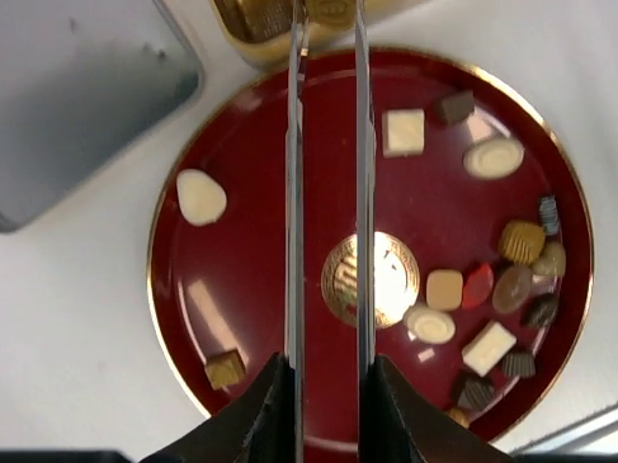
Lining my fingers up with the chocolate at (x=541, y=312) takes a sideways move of 15 cm right.
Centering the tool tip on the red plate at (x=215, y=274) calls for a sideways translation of 8 cm left.
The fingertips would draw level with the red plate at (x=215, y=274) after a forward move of 16 cm.
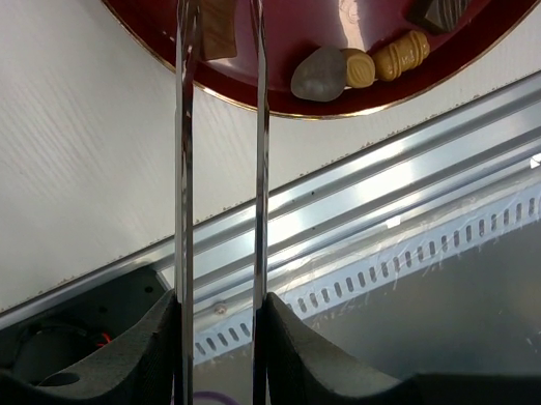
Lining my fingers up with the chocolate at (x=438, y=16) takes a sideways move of 13 cm right.
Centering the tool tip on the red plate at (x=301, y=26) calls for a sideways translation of 5 cm right.
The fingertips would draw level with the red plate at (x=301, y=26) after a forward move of 17 cm.
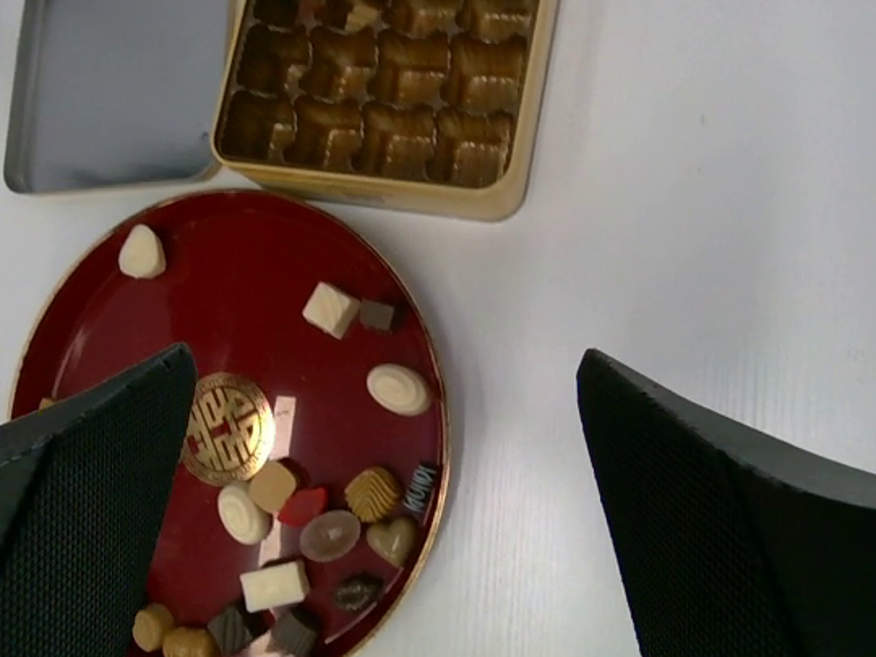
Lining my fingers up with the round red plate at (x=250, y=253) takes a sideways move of 9 cm left.
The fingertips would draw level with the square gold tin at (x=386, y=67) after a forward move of 26 cm.
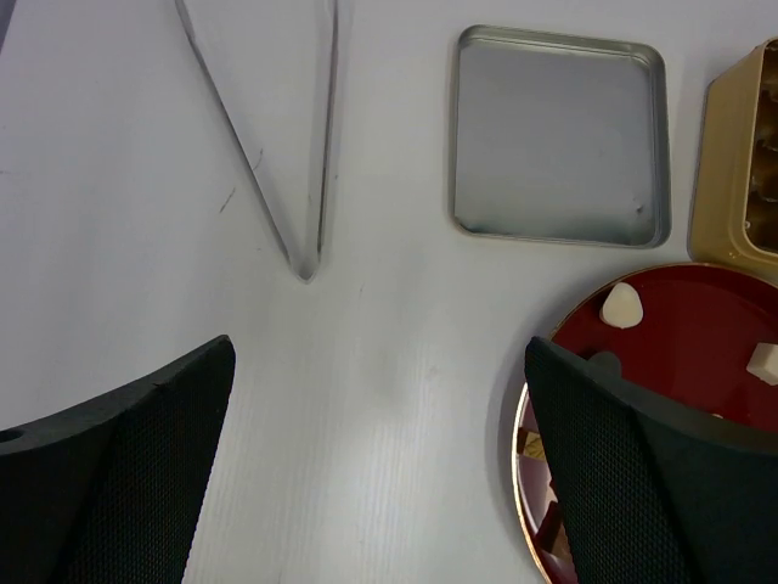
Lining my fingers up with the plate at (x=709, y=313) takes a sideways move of 27 cm right.
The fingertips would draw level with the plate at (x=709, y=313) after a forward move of 16 cm.
